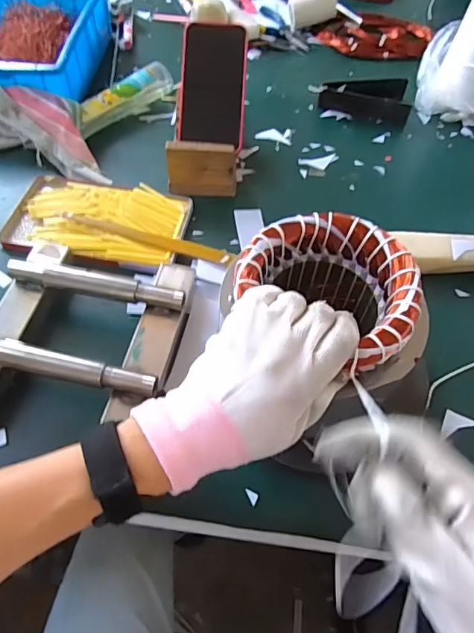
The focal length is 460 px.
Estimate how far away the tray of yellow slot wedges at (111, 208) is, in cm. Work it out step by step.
Endpoints: (12, 210), (185, 231)
Real span ≈ 20.3 cm
Span in the image = √((185 - 12)² + (231 - 210)²) = 174 px
Depth = focal length × real span / span in the image = 460 × 20.3 / 174 = 53.7 cm
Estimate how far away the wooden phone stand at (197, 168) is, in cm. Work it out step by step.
Endpoints: (166, 168), (236, 168)
Real span ≈ 8.3 cm
Span in the image = 236 - 166 = 70 px
Depth = focal length × real span / span in the image = 460 × 8.3 / 70 = 54.5 cm
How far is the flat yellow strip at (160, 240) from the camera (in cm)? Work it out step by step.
Endpoints: (64, 216), (232, 260)
Real span ≈ 19.9 cm
Span in the image = √((232 - 64)² + (260 - 216)²) = 174 px
Depth = focal length × real span / span in the image = 460 × 19.9 / 174 = 52.6 cm
